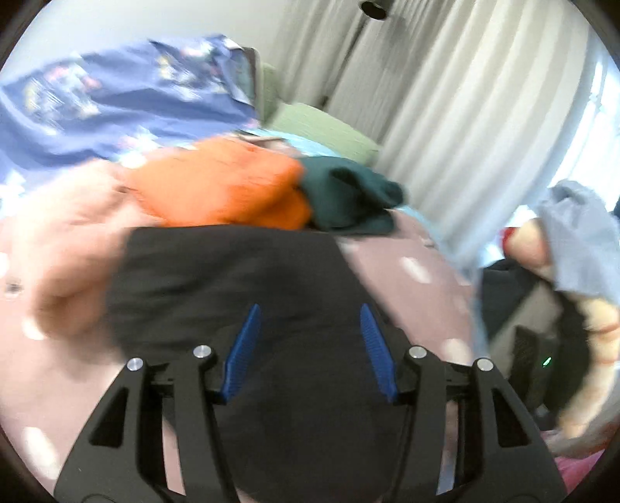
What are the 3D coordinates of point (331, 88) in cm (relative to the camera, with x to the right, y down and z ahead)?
(11.4, -89.7, 113.4)

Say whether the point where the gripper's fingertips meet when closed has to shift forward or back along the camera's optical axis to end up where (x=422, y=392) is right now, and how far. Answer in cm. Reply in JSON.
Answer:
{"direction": "back", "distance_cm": 7.5}

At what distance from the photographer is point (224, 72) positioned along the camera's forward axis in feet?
2.779

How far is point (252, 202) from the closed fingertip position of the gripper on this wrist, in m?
0.234

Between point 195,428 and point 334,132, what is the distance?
1.109 m

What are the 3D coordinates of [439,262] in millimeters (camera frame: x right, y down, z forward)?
(316, 37, 537)

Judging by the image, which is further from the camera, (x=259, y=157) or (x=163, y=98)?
(x=163, y=98)

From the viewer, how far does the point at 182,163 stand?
37.2 centimetres

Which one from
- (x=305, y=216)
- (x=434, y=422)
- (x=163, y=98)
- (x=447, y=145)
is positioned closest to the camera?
(x=434, y=422)

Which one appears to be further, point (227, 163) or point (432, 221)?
point (432, 221)

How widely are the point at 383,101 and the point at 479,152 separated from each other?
0.523 metres

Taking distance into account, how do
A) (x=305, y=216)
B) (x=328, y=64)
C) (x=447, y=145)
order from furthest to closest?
(x=328, y=64)
(x=447, y=145)
(x=305, y=216)

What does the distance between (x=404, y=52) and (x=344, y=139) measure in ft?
1.895

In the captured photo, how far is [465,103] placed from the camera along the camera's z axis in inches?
29.73

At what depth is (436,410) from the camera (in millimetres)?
48

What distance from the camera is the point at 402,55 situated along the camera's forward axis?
0.809m

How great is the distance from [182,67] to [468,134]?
50.20 inches

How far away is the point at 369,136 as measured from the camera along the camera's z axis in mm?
1119

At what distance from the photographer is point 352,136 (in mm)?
965

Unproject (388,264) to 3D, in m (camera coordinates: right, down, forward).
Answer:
(0.146, 0.031, 0.441)

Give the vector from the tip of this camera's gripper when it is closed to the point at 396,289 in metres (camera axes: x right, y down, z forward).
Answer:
(0.149, 0.038, 0.267)

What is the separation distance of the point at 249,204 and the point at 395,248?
31.8 centimetres

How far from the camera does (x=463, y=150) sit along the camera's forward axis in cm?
85.5

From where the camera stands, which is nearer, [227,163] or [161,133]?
[227,163]

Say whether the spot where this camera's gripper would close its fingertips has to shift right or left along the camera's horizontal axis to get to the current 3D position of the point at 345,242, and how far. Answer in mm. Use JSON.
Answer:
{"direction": "right", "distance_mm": 64}

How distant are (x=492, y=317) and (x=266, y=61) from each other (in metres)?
1.745

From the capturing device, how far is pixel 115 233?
0.205 m
